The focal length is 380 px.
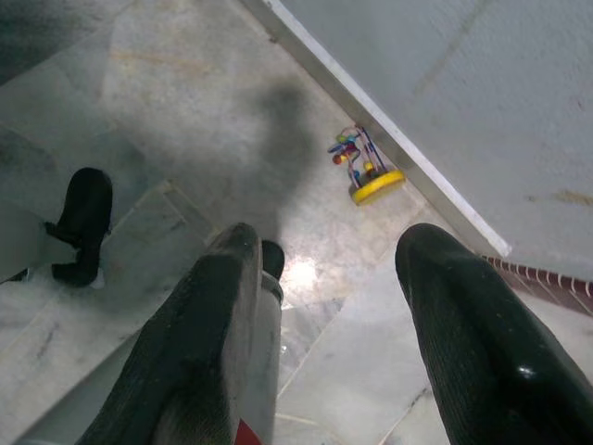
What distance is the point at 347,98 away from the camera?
22.77 inches

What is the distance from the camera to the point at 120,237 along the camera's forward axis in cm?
63.0

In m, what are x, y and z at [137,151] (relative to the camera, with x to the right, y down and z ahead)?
(-0.265, -0.110, 0.630)

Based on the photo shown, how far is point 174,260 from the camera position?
2.079 ft

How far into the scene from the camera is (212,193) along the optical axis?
0.63 meters

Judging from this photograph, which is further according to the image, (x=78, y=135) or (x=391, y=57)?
(x=78, y=135)

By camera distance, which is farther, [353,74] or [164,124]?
[164,124]

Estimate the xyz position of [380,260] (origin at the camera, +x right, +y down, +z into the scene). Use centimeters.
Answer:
(14.3, 7.4, 64.0)

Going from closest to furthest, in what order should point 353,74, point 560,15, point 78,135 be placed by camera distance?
1. point 560,15
2. point 353,74
3. point 78,135

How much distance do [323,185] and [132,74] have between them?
1.213 feet

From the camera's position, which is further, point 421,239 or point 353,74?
point 353,74

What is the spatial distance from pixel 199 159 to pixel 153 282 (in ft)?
0.72

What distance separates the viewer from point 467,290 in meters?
0.07

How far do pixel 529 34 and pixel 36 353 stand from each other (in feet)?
2.56

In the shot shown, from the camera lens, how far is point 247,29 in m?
0.63

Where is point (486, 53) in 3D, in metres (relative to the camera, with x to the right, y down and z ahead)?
(0.151, -0.129, 0.296)

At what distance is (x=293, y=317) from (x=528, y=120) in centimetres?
45.6

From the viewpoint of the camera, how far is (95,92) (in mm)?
626

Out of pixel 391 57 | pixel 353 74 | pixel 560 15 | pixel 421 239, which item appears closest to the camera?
pixel 421 239

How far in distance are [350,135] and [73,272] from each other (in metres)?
0.47

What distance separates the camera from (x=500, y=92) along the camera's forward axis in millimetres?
317

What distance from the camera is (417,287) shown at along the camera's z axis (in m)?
0.09

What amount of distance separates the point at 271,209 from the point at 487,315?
1.901 ft
